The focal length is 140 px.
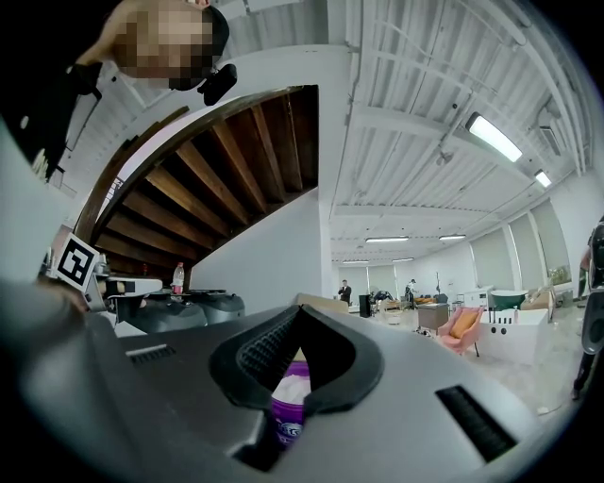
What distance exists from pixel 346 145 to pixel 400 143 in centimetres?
75.5

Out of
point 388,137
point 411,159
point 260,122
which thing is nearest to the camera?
point 260,122

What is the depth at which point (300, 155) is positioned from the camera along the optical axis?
1429 mm

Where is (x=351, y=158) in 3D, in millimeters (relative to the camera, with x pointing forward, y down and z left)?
(1533, -952, -592)

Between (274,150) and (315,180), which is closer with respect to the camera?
(274,150)

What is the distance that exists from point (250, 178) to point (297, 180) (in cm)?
57.7

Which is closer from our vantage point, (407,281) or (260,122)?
(260,122)

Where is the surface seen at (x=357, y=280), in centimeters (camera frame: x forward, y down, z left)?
(536.1, 174.8, -220.1)

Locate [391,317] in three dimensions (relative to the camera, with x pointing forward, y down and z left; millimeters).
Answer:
(4202, 2872, -3172)

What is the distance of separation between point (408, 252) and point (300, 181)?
4.799 meters

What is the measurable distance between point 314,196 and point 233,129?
4.271 ft

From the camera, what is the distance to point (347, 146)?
1134mm

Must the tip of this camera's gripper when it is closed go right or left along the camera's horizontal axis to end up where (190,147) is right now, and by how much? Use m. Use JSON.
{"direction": "left", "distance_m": 0.758}

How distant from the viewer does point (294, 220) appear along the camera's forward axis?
1.799 metres

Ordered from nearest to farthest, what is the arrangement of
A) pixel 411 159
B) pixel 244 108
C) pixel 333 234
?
pixel 244 108
pixel 411 159
pixel 333 234

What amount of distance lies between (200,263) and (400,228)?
4.281 metres

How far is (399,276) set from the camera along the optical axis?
4646mm

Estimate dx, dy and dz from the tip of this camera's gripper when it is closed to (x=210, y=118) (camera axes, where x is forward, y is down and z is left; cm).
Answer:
(50.1, -75.6, 53.3)

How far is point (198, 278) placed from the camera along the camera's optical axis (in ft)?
5.053

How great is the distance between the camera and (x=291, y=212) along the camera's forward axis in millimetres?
1825

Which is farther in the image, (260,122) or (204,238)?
(204,238)

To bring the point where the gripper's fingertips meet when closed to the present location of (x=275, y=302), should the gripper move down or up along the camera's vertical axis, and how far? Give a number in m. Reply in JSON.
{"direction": "down", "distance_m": 0.678}

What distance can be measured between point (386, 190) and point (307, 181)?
1.312 meters

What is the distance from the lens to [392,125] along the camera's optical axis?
88.3cm

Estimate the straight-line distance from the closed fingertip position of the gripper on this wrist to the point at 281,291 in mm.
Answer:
1550

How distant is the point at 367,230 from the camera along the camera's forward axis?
3.465 metres

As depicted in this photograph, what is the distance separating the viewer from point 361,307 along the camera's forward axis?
16.614 feet
